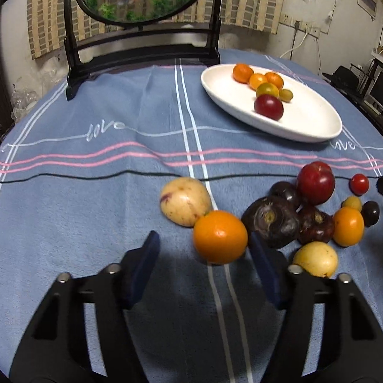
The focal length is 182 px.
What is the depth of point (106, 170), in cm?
16.8
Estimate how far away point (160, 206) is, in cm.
15.1
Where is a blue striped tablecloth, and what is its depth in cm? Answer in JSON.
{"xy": [85, 191], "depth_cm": 15.3}
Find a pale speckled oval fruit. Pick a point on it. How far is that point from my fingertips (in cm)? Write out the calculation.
Where the fingertips would meet: at (203, 234), depth ≈ 13.1 cm
Pale speckled oval fruit: at (185, 201), depth ≈ 13.0 cm
Ahead = object depth − fingertip depth = 13.0 − 13.1 = -0.1 cm
Right of the fingertips ≈ -1.3 cm
Down from the fingertips ≈ -2.4 cm
Distance = √(ahead² + right² + down²) = √((-0.1)² + (-1.3)² + (-2.4)²) = 2.7 cm
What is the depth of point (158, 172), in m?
0.167
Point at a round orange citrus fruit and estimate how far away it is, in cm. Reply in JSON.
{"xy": [220, 236], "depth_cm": 11.0}
